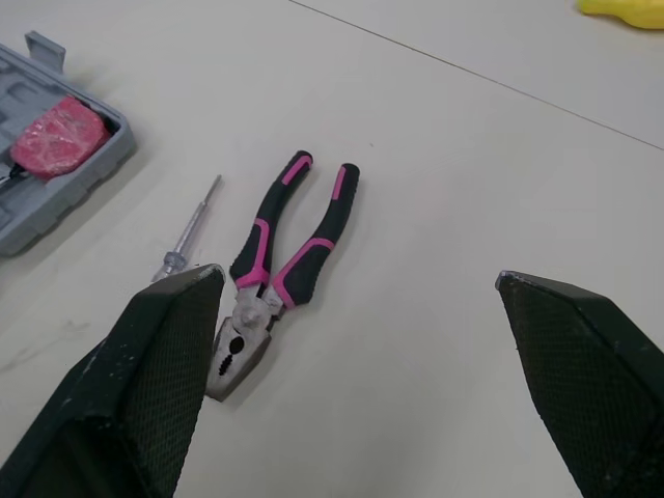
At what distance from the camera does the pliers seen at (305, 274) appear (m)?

0.219 m

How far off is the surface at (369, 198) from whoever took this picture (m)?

0.253 m

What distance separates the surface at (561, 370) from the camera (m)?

0.075 m

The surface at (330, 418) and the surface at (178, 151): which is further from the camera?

The surface at (178, 151)

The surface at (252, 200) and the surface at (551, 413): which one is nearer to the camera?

The surface at (551, 413)

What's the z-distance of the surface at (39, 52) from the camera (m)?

0.292 m

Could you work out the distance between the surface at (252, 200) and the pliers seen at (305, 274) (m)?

0.069 m

